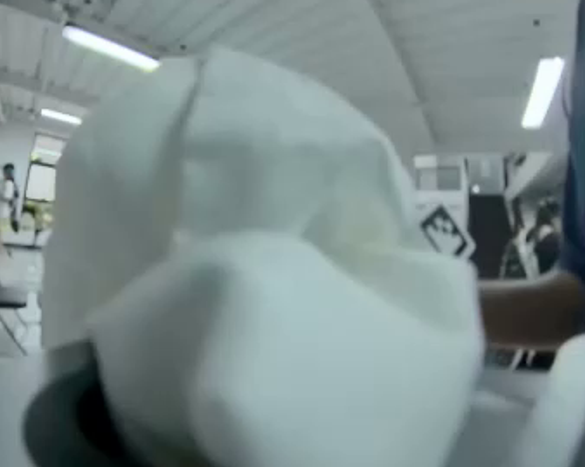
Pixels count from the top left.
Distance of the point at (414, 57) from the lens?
2.24 m

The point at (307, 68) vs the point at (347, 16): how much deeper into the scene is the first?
0.78 m

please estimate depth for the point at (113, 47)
1.42 m

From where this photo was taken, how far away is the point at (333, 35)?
2.01 m

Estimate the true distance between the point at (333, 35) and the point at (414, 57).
0.86 m

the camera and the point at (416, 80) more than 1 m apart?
yes

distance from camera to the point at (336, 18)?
1.79 m

